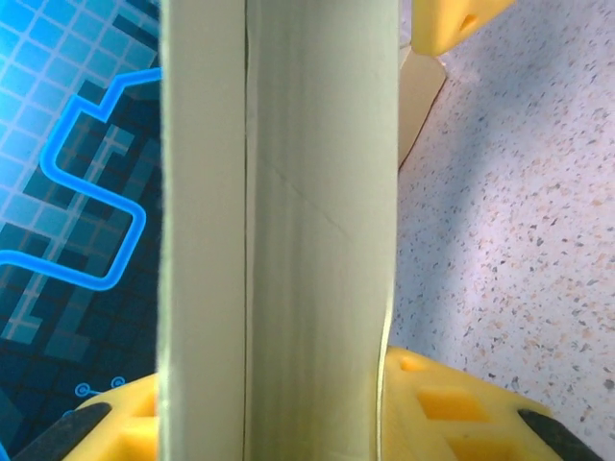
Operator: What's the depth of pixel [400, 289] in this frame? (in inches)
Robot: 10.2 inches.
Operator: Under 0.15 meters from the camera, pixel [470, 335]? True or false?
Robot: False.
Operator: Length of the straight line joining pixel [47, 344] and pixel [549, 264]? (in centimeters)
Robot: 56.5 centimeters.
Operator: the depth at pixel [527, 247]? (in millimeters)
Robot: 195 millimeters.
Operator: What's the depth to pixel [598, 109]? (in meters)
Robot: 0.193 meters.
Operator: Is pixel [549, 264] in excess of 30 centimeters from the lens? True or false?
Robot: False.
